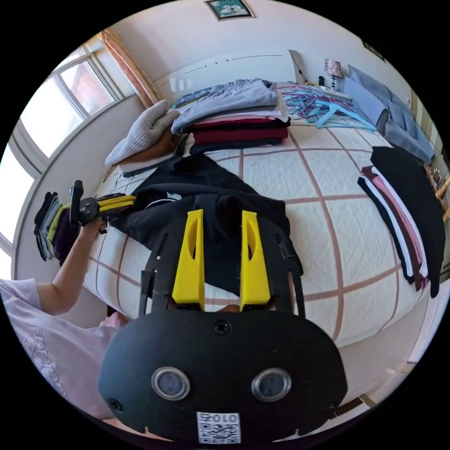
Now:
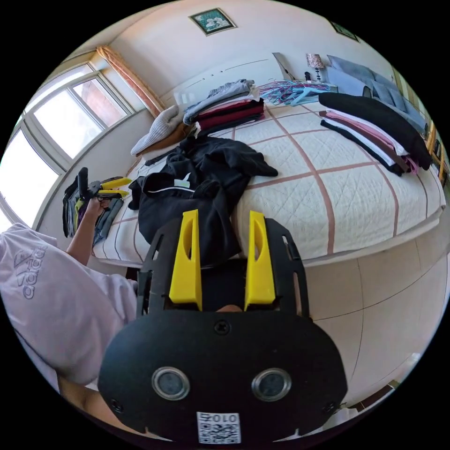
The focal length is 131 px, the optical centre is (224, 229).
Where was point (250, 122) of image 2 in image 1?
[266, 146]
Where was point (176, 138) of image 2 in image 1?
[161, 151]
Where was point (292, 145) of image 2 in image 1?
[326, 226]
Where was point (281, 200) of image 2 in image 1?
hidden
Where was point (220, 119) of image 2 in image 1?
[224, 135]
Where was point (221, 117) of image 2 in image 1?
[227, 134]
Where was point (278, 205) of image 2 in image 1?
hidden
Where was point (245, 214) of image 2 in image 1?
hidden
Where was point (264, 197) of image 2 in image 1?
hidden
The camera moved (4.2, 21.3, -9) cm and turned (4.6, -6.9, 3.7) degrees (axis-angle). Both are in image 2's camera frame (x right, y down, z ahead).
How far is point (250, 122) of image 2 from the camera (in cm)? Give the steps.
In image 1: (266, 146)
Lens distortion: too large to triangulate
Depth: about 43.4 cm
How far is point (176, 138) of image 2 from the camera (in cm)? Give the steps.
In image 1: (161, 151)
Lens distortion: too large to triangulate
Depth: about 53.3 cm
